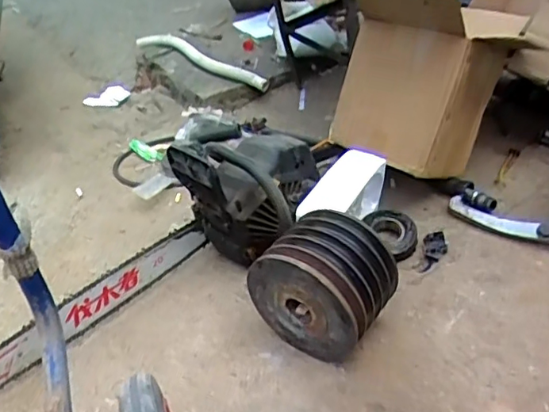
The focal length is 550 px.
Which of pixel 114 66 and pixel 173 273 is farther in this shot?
pixel 114 66

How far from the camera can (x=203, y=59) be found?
3.644 ft

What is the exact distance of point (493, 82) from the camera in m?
0.76

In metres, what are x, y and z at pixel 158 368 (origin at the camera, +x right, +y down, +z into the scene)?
(-0.191, 0.268, 0.907)

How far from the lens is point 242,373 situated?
2.935 feet

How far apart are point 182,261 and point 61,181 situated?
37.2 cm

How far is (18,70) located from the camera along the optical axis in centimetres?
137.8

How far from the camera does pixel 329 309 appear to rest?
0.80 meters

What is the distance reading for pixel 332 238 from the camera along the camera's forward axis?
0.82 m

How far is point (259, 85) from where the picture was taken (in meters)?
1.09

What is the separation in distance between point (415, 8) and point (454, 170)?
424mm

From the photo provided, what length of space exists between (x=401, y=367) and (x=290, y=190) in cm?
33.9

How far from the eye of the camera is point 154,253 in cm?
97.0

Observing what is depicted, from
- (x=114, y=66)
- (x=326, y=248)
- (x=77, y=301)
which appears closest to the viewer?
(x=326, y=248)

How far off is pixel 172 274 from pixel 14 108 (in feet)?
2.19

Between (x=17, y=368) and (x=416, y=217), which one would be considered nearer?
(x=17, y=368)

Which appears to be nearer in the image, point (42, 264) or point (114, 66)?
point (42, 264)

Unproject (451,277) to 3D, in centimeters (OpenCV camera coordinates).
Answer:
(29.4, 12.0, 91.8)

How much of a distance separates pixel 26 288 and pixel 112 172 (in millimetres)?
572

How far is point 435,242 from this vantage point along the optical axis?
94.5 centimetres

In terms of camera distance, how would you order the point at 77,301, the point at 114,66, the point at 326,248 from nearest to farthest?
the point at 326,248
the point at 77,301
the point at 114,66

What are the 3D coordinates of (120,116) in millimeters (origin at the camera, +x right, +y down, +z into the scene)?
(-365, -213, 1303)

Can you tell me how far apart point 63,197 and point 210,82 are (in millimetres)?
399
